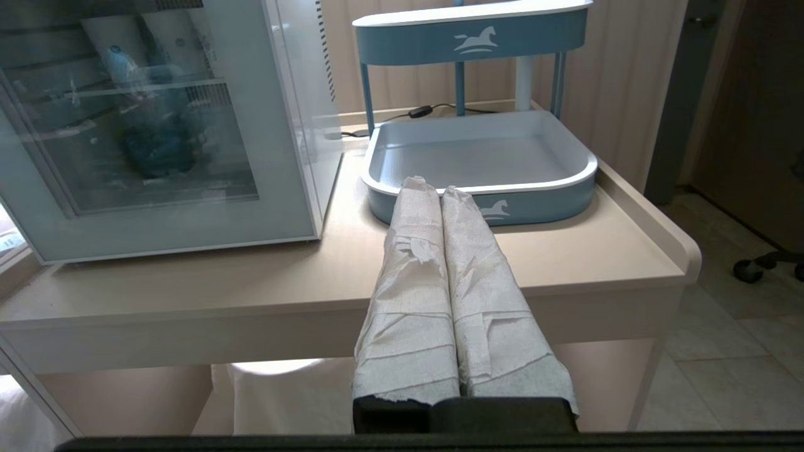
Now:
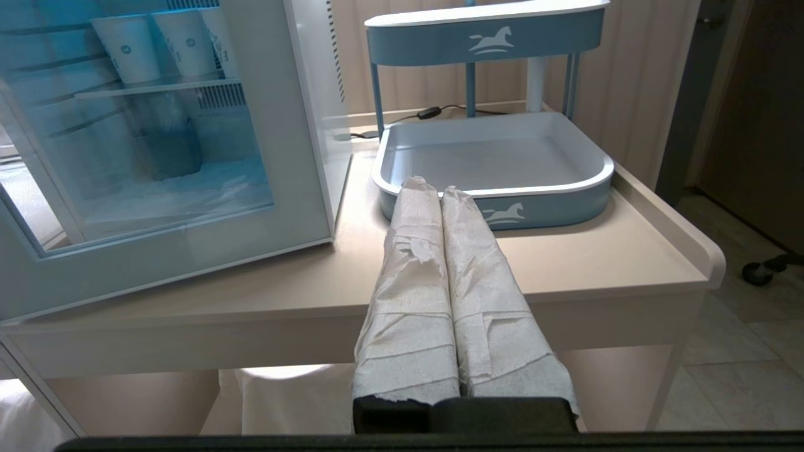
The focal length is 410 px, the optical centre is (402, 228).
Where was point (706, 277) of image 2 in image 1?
[683, 272]
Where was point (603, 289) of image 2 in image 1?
[584, 284]
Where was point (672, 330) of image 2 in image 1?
[653, 324]
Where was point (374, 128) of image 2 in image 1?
[365, 127]
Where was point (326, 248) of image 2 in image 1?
[314, 244]
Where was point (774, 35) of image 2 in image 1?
[765, 34]
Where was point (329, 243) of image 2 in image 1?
[317, 240]
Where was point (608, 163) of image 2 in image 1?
[592, 160]
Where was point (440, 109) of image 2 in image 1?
[431, 108]
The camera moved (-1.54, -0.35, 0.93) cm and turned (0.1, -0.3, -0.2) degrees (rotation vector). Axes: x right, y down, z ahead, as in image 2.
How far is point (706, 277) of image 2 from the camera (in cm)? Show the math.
In image 1: (683, 272)
Lens distortion: small
Corrected for the turn = (683, 272) rotated by (-0.1, 0.3, 0.2) degrees = (686, 274)
Disparity in x = 686 - 706 = -20 px
Pixels from centre = 686 - 402 = 284 px
Depth = (focal length * move right - pixels from centre * move ahead) / disparity = (410 * (-1.54) - 284 * 0.93) / (-20) = (-631.4 - 264.12) / (-20) = -895.52 / (-20) = 44.8 cm
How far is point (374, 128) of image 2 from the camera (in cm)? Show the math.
In image 1: (365, 127)
Lens distortion: small
Corrected for the turn = (365, 127) rotated by (-0.1, 0.3, 0.2) degrees = (368, 128)
Disparity in x = 368 - 374 = -6 px, too small to triangulate
Depth by eye ~ 95.5 cm
